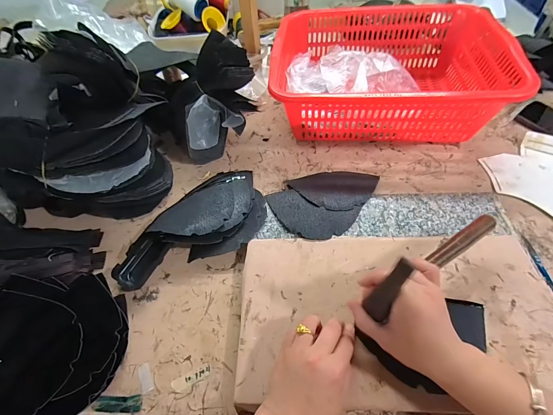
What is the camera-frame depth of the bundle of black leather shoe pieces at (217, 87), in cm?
54.8
